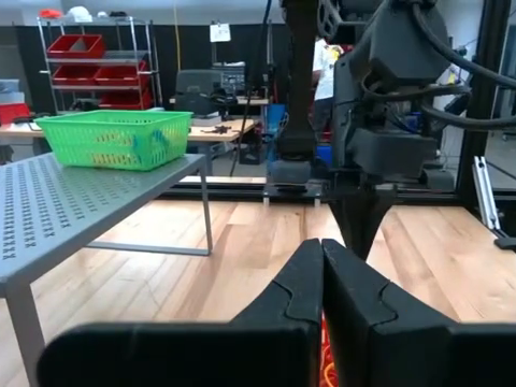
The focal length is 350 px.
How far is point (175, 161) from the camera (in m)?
0.442
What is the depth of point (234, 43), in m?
4.163
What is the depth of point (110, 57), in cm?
393.0
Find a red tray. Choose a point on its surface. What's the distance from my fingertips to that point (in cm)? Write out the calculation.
Where the fingertips would meet: pixel (322, 257), depth ≈ 11.0 cm
Red tray: pixel (73, 46), depth ≈ 384.7 cm
Forward = object depth − fingertip depth = 384.7 − 11.0 = 373.7 cm
Right of the fingertips ≈ -242.4 cm
Down from the fingertips ≈ -169.2 cm
Distance = √(forward² + right² + down²) = √(373.7² + (-242.4)² + (-169.2)²) = 476.5 cm
